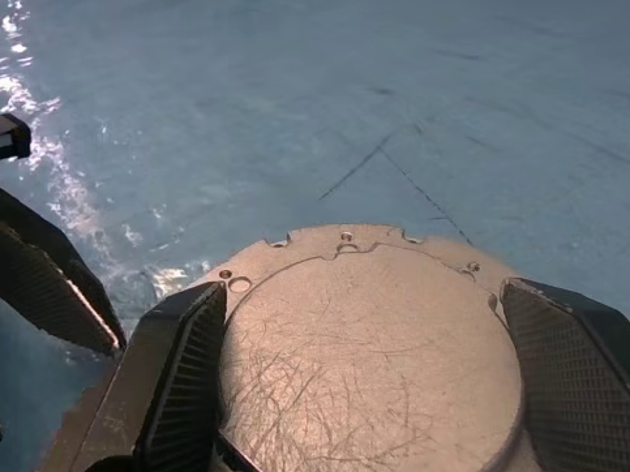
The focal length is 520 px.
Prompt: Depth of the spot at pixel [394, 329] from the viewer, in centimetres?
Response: 10.0 cm

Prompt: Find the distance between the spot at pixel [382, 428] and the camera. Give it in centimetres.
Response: 8.4 cm

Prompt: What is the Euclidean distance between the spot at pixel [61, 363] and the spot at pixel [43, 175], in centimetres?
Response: 13.6 cm

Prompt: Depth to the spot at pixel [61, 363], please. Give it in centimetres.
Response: 17.7 cm

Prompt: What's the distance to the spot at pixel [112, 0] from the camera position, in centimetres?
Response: 49.4 cm

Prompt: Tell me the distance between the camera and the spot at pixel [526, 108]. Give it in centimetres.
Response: 27.4 cm

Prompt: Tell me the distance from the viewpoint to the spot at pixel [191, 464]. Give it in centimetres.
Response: 7.5 cm

